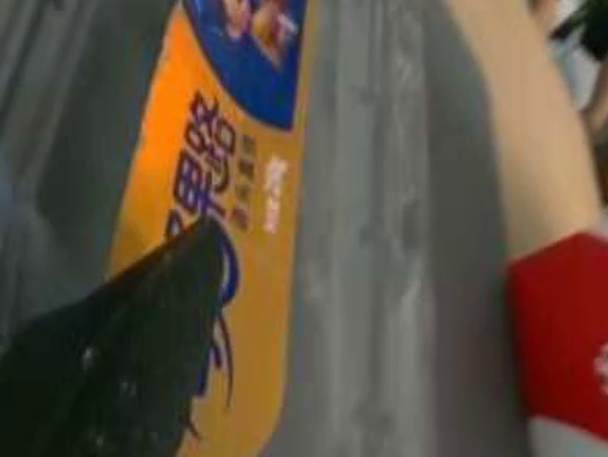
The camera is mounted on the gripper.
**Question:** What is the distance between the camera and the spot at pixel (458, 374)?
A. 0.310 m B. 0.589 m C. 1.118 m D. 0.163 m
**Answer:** A.

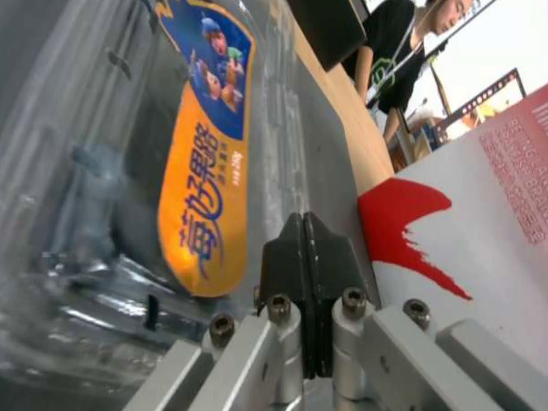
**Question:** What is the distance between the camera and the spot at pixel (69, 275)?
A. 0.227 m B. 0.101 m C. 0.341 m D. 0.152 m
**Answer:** B.

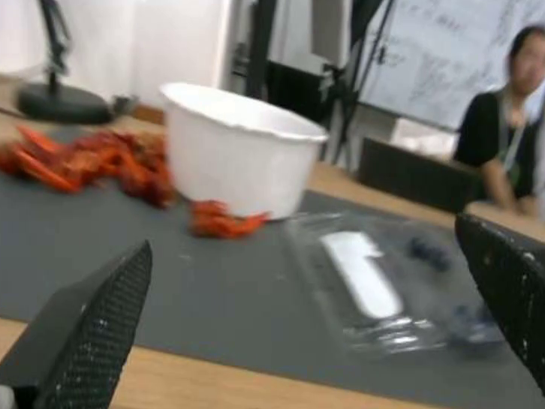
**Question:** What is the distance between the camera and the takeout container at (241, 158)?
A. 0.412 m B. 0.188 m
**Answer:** A.

